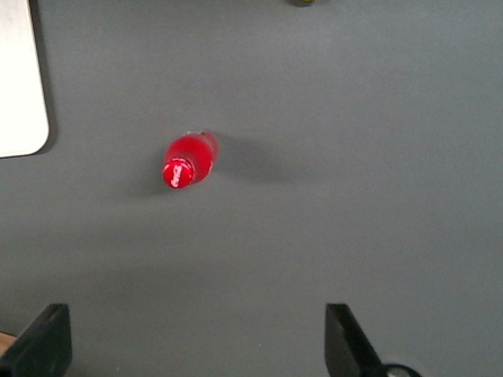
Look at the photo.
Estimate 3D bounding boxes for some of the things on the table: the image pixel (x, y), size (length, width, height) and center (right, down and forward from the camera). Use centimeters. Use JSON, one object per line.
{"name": "red bottle", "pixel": [191, 156], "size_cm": [5.3, 4.3, 15.3], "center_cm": [-6.8, -3.8, 49.8]}

